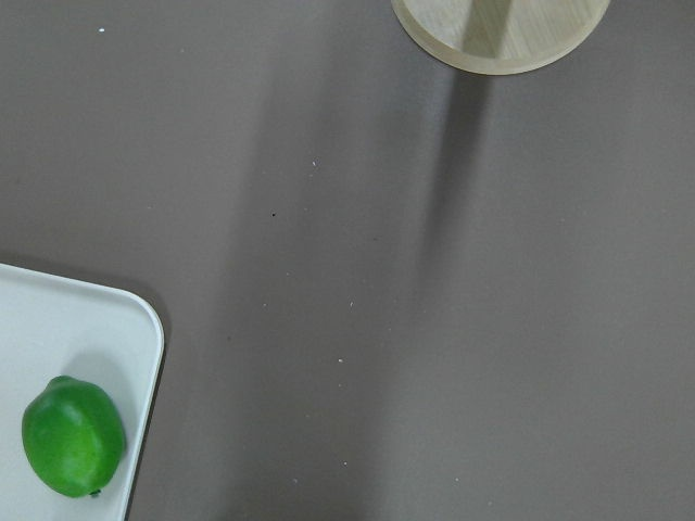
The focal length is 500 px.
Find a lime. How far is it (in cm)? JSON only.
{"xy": [72, 437], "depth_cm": 28.9}
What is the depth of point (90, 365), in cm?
33.6
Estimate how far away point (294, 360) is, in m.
0.33
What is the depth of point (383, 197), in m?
0.33
